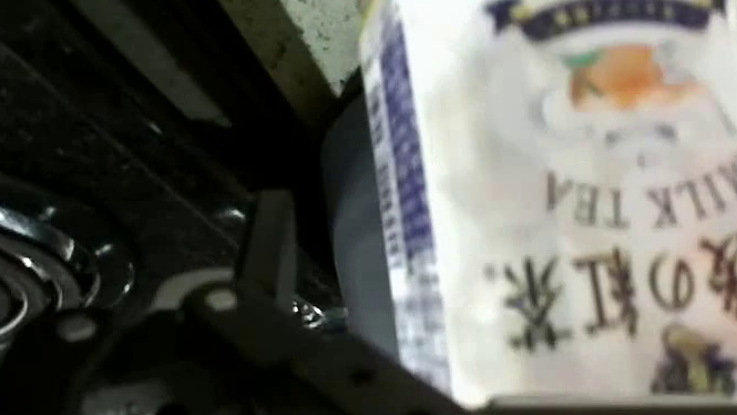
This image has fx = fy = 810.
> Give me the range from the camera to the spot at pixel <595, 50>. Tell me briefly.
The estimated depth of the spot at pixel <595, 50> from the camera is 13 cm.
